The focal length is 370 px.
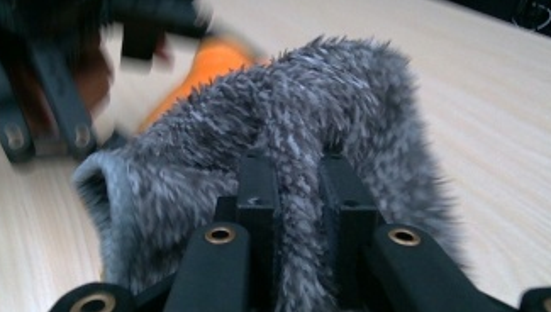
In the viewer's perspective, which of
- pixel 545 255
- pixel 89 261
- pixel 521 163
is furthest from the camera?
pixel 521 163

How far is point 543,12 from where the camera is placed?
1.569m

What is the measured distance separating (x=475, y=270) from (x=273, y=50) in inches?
11.24

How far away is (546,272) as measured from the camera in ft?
0.696

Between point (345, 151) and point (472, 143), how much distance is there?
9.44 inches

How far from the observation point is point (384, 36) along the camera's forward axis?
17.40 inches

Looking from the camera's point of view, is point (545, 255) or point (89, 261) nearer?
point (89, 261)

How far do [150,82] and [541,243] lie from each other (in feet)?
1.055

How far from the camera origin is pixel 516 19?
1.490 m

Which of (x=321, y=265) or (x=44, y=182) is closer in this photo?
(x=321, y=265)

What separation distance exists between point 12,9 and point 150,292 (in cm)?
14.2

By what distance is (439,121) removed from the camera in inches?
12.43

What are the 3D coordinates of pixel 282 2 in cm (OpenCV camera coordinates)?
(0.9, -21.6, 51.5)

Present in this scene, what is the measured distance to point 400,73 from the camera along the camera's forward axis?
3.89 inches

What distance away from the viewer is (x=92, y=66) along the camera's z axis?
191mm

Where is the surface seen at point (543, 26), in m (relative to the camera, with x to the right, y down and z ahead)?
(1.130, -0.551, 1.608)

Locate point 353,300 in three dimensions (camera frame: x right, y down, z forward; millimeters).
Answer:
(16, 30, 78)

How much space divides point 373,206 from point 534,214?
22.5cm

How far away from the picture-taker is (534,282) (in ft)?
0.679

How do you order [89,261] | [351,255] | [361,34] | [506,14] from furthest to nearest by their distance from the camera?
[506,14] → [361,34] → [89,261] → [351,255]

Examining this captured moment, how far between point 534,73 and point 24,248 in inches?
18.40

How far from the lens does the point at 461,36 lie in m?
0.451

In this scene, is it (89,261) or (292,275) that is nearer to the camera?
(292,275)
